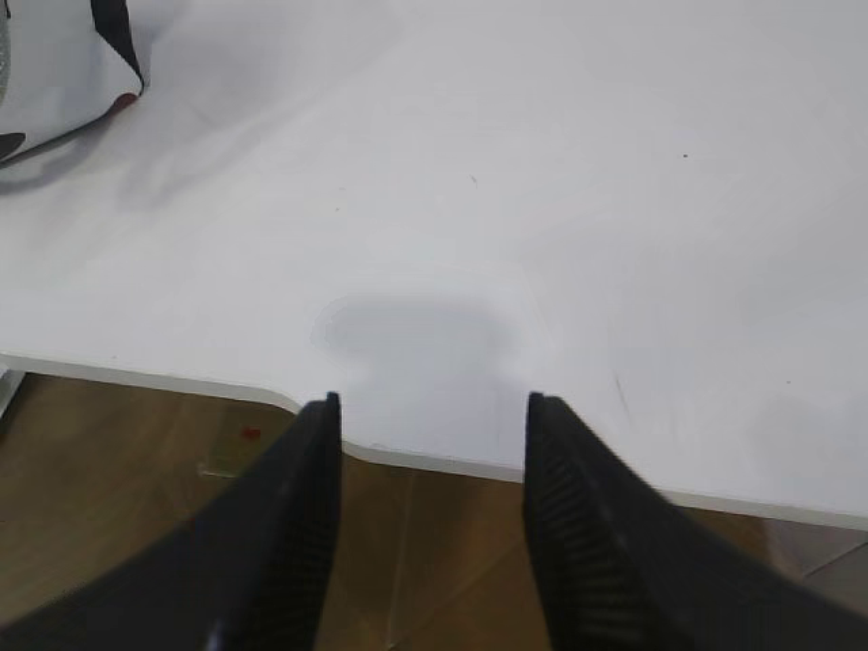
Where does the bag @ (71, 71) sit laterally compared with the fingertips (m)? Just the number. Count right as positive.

-0.218

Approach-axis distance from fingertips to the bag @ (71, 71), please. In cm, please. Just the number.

34.9

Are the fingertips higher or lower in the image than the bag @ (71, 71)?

lower

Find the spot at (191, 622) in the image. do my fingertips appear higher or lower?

higher

